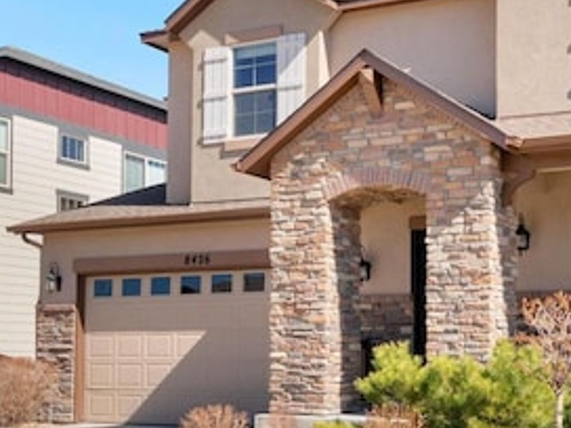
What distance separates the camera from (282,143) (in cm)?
1508

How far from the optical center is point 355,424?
41.9ft

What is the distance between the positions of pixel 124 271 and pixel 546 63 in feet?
24.8

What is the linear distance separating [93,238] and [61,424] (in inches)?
122

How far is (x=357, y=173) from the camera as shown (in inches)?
573

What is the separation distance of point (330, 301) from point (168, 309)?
13.9 feet

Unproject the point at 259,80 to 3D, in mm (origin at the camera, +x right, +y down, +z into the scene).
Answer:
(-415, -2137, 18153)

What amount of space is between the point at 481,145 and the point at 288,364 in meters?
3.77

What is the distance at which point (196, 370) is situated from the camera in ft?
58.0

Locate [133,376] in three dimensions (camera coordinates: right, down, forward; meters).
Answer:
(-2.46, 2.64, 18.28)

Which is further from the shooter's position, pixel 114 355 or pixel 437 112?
pixel 114 355

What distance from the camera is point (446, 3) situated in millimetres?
16902

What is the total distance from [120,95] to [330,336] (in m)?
15.3

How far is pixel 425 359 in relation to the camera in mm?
14915

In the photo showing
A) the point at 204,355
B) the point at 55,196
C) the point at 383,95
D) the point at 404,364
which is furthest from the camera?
the point at 55,196

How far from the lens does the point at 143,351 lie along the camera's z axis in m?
18.2

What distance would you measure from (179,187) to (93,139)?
9.26m

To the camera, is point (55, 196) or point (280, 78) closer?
point (280, 78)

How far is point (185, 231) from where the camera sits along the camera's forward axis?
58.8 feet

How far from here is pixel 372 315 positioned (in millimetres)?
16137

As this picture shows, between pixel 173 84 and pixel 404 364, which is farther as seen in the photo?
pixel 173 84

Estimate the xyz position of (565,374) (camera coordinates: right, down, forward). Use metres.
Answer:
(2.67, 1.53, 10.55)

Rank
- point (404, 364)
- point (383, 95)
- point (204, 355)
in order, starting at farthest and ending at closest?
point (204, 355) → point (383, 95) → point (404, 364)
